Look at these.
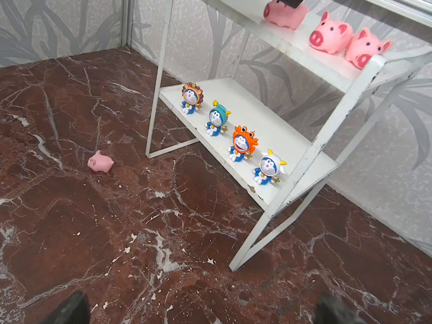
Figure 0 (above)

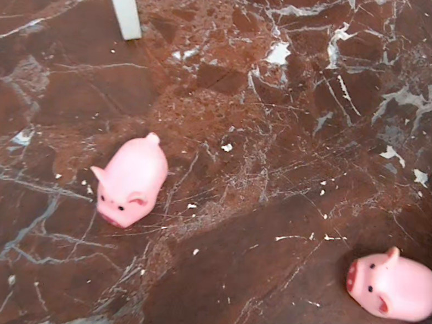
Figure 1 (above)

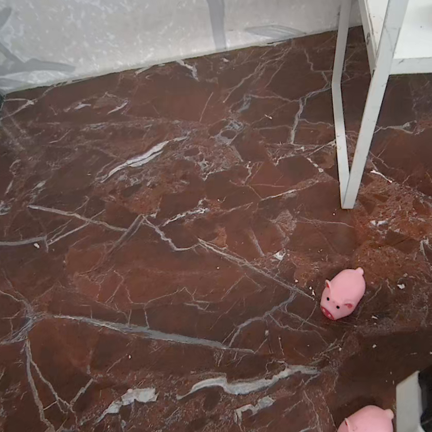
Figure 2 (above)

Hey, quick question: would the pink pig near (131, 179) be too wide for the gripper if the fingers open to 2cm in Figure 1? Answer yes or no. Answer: Yes
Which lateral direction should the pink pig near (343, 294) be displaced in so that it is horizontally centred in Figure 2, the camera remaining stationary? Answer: Left
